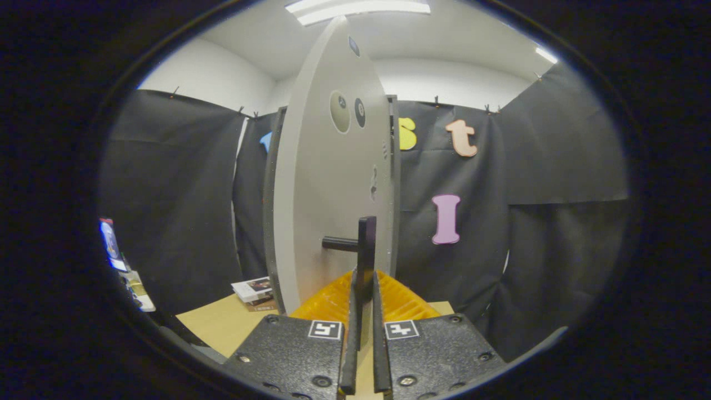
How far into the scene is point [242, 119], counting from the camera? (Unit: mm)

That's 990 mm.

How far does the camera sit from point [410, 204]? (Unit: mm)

Close to 935 mm.

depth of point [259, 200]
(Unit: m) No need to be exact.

It's about 1.01 m away.

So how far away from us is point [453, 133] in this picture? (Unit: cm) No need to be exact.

Close to 87 cm.

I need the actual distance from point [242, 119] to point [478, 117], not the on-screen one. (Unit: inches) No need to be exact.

Best guess: 66 in.

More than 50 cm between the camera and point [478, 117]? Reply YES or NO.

YES.

